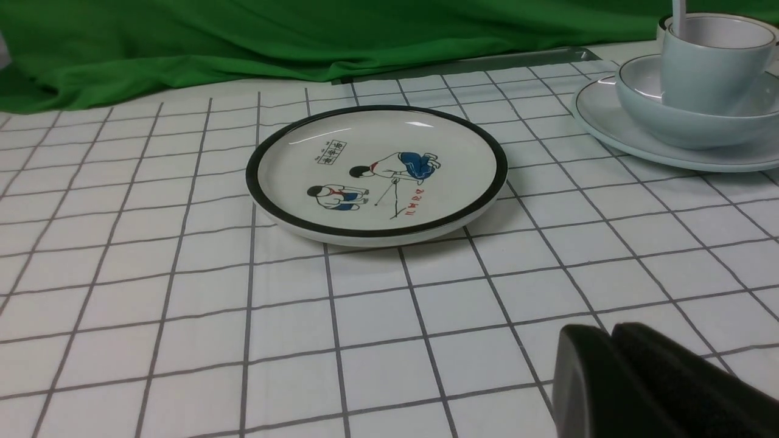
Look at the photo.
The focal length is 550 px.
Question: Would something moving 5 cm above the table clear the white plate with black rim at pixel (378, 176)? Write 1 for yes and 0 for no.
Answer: 1

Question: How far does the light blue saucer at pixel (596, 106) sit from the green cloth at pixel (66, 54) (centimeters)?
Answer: 51.3 cm

